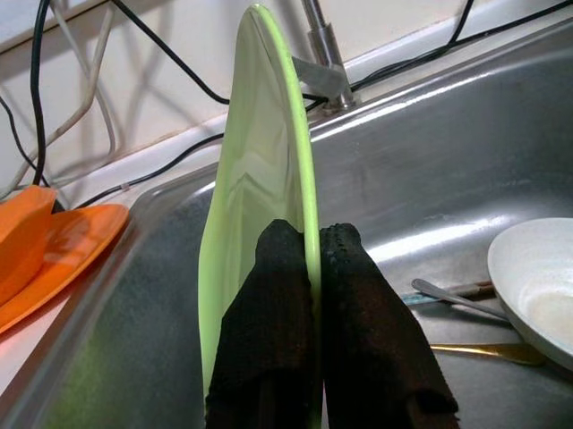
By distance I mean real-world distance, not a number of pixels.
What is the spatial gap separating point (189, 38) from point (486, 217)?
39.9 cm

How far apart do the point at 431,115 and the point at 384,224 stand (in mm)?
132

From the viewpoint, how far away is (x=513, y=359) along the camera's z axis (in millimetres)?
307

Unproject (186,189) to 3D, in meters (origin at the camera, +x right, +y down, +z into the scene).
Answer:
(-0.109, -0.023, 0.387)

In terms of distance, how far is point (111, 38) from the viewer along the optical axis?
0.402 metres

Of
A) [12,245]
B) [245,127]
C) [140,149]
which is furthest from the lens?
[140,149]

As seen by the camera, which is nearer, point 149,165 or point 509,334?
point 509,334

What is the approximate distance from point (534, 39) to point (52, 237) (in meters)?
0.519

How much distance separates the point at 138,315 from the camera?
29.7 centimetres

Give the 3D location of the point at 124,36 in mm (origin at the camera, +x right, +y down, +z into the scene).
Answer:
(-185, -199, 404)

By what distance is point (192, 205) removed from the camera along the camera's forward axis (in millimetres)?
375

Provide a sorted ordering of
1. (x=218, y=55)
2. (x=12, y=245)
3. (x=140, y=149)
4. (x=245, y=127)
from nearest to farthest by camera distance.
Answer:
(x=245, y=127) → (x=12, y=245) → (x=218, y=55) → (x=140, y=149)

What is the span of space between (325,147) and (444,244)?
18.2 centimetres

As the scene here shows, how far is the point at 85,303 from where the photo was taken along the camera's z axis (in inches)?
10.53

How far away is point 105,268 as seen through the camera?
30.3 centimetres

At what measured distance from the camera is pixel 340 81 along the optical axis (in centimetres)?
37.6

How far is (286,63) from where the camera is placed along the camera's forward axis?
0.094 metres

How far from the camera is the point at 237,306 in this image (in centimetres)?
6.8

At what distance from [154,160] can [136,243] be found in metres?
0.171

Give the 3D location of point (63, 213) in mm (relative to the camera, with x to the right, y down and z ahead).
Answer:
(-257, 3, 410)

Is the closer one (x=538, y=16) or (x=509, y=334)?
(x=509, y=334)

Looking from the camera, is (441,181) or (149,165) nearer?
(441,181)

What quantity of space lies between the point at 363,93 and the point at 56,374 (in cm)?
39.3
